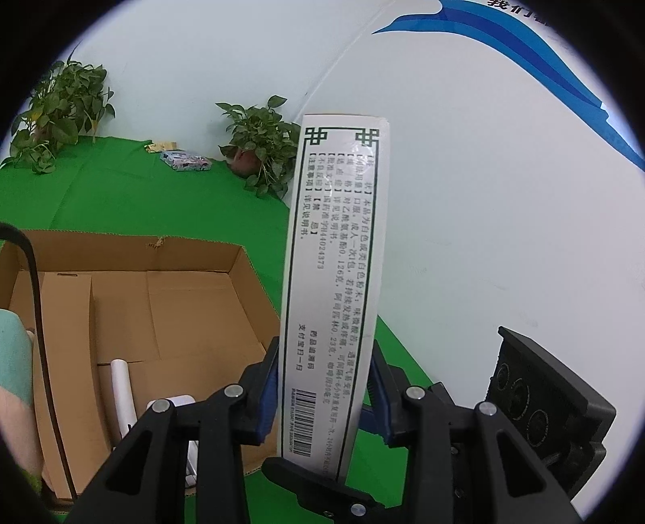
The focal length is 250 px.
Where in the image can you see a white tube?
(123, 387)

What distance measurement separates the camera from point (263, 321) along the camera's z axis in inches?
15.73

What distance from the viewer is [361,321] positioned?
0.09 metres

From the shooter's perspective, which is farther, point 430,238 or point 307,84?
point 307,84

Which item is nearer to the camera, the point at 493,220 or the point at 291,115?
the point at 493,220

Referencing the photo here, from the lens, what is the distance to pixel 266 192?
1.00 m

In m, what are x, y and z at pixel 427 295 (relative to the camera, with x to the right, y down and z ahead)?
(0.287, 0.049, 0.647)

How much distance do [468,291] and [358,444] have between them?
0.46 metres

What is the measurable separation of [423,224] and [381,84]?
0.61m

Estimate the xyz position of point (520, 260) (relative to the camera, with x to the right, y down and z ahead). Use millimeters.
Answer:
(483, -44, 468)

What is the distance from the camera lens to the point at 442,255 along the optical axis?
2.034 feet

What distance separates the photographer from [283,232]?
0.80 metres

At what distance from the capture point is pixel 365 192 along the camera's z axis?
8.5 centimetres

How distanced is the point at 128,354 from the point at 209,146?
1068 millimetres

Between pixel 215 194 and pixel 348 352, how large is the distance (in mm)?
809

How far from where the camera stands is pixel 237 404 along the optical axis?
7.1 centimetres

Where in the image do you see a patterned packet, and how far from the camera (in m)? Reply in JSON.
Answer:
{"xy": [185, 161], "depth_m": 0.728}

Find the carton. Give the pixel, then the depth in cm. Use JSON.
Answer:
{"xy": [141, 302], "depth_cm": 30.8}

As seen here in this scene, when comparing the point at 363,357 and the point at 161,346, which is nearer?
the point at 363,357

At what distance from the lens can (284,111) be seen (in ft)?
3.33
